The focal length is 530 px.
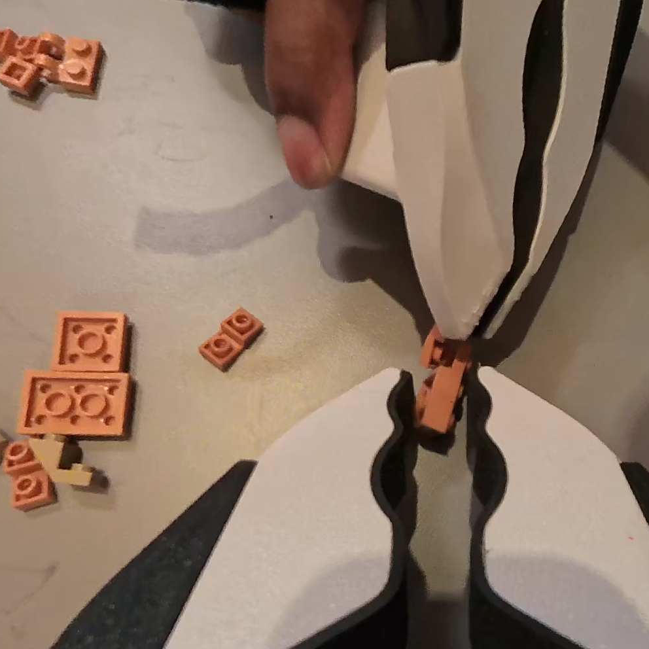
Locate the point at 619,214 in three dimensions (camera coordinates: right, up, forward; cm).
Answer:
(9.7, 3.6, 16.2)

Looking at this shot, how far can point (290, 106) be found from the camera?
4.77 inches

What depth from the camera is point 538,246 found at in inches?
4.75

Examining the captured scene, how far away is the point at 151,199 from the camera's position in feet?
0.57

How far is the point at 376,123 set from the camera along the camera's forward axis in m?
0.12

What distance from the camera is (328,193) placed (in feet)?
0.56

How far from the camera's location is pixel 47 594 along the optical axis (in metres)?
0.14

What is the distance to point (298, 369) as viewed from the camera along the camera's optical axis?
151 mm

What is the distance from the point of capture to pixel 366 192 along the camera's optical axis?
0.560 feet

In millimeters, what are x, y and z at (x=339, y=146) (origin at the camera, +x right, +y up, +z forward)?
(6, 36, 122)

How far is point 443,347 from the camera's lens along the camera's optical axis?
135 millimetres
